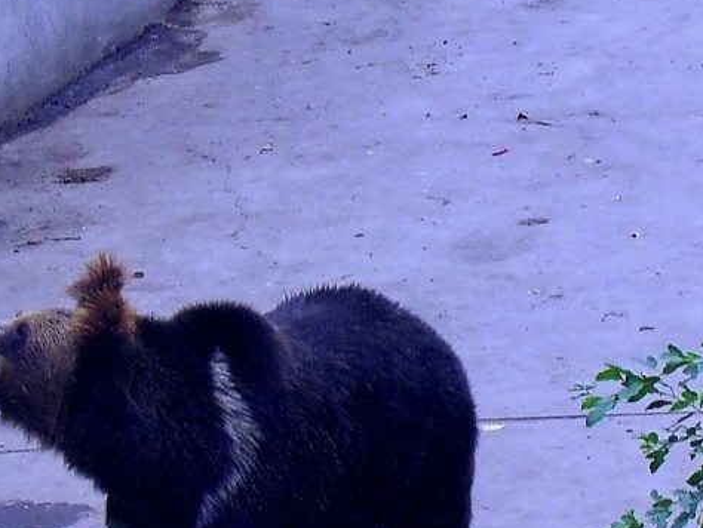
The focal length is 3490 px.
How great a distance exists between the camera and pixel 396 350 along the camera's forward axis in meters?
8.91

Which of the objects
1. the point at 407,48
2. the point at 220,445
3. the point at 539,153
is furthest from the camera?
the point at 407,48

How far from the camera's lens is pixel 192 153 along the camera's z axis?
58.4 ft

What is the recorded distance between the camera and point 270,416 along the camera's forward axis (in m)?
8.28

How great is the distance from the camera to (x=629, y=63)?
19631 mm

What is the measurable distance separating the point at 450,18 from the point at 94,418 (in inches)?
562

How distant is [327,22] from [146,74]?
2014 mm

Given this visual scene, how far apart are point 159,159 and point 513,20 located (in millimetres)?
4561

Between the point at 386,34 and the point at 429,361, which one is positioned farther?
the point at 386,34

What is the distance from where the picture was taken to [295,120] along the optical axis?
61.0 ft

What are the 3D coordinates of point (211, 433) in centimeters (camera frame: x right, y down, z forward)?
(-32, 39, 807)

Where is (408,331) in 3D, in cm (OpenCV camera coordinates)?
(15, 18, 906)

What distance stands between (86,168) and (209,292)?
11.5ft

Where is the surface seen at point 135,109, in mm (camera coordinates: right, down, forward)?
(-1192, -856, 19265)

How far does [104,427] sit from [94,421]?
1.1 inches

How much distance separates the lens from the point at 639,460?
1109 cm

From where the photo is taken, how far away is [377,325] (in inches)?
354

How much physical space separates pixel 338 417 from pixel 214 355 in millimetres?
414

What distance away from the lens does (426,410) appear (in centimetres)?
890

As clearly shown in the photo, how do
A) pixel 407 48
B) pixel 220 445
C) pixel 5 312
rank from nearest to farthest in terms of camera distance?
pixel 220 445
pixel 5 312
pixel 407 48

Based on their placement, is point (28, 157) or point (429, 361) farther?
point (28, 157)

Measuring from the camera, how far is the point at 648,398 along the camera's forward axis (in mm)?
11826

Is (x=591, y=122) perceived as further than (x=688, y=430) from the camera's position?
Yes
